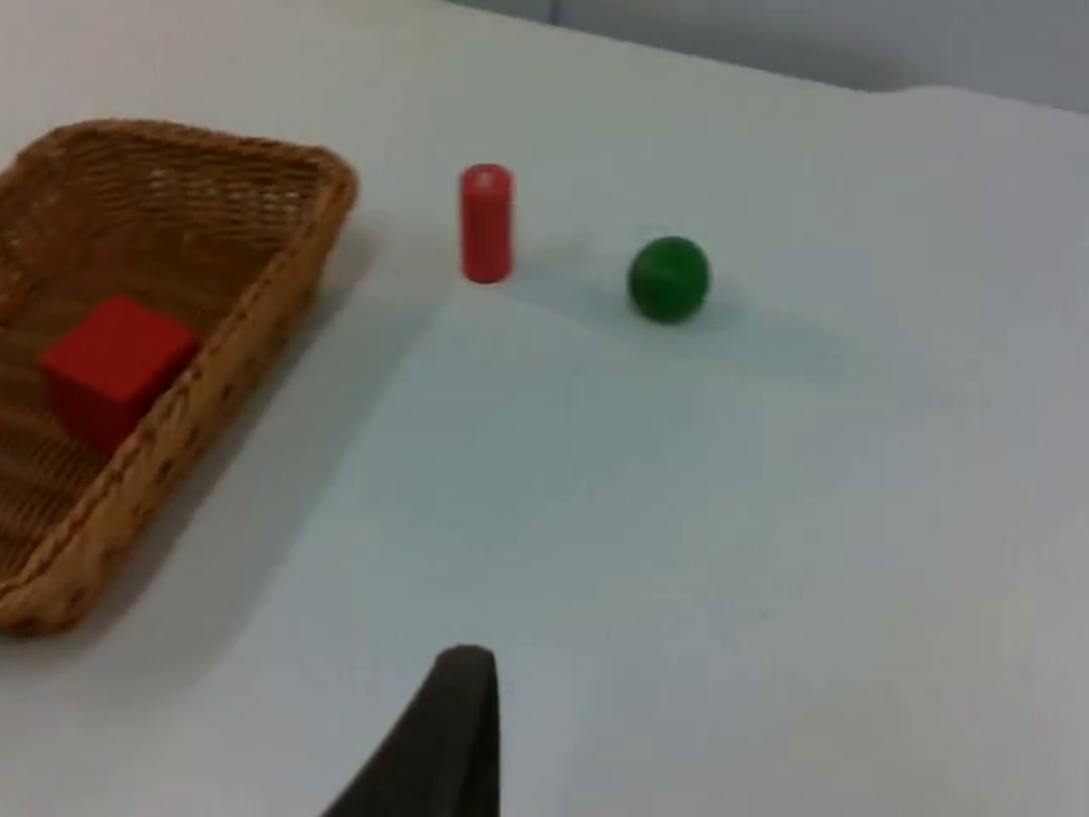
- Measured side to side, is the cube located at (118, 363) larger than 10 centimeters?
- No.
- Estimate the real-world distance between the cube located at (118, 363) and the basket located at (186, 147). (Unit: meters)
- Approx. 0.174 meters.
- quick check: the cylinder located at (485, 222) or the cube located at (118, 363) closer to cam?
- The cube.
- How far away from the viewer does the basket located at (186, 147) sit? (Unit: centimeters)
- Approx. 56.7 centimeters.
